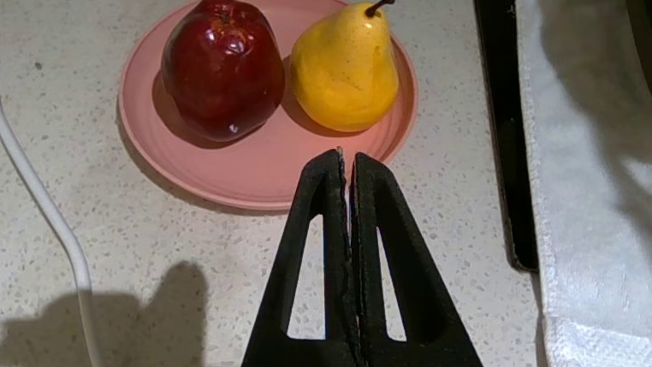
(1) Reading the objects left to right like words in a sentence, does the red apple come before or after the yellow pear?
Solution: before
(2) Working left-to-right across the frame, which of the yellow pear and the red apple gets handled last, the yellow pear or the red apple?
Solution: the yellow pear
